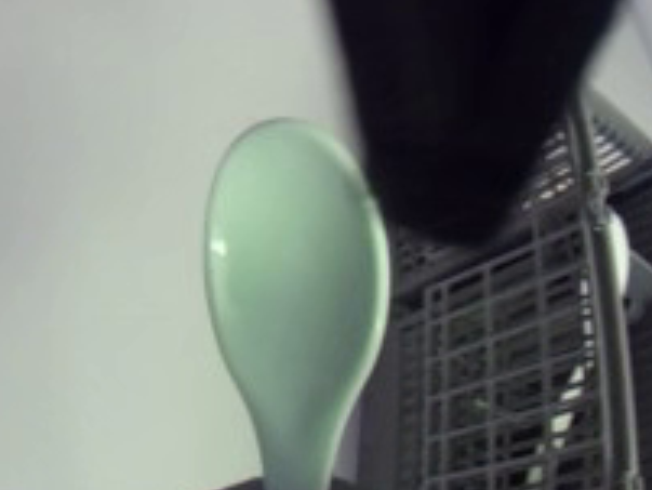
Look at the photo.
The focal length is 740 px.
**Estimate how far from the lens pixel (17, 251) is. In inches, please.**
That's 8.7 inches.

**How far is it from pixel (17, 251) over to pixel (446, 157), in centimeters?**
Somewhere around 15.3 centimeters.

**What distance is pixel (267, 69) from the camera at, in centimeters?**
Somewhere near 33.3 centimeters.

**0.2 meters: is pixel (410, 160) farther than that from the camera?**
no

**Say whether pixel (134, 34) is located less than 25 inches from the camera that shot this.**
yes

